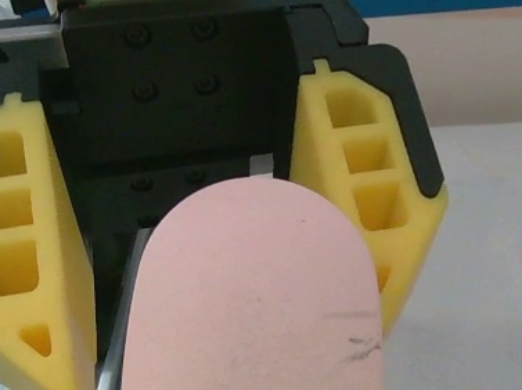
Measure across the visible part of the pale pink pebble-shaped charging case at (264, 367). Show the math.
True span: about 3.9 cm
Opposite edges: (125, 367), (381, 367)
Span in the image = 381 - 125 = 256 px
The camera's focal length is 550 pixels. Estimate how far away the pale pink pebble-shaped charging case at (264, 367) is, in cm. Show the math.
Distance = focal length * true span / span in the image = 550 * 3.9 / 256 = 8.4 cm
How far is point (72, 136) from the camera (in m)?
0.14
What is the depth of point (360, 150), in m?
0.12
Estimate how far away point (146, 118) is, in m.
0.14
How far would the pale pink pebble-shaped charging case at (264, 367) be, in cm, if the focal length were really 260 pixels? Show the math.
Distance = focal length * true span / span in the image = 260 * 3.9 / 256 = 4.0 cm
